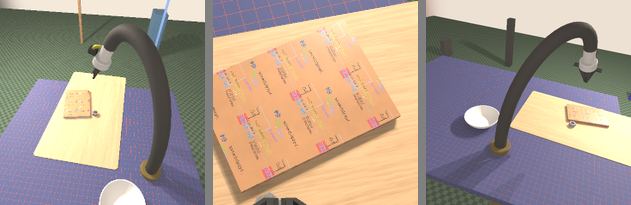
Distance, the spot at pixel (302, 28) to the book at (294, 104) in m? 0.122
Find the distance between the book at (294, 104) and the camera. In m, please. 0.401
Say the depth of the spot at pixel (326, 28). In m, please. 0.445
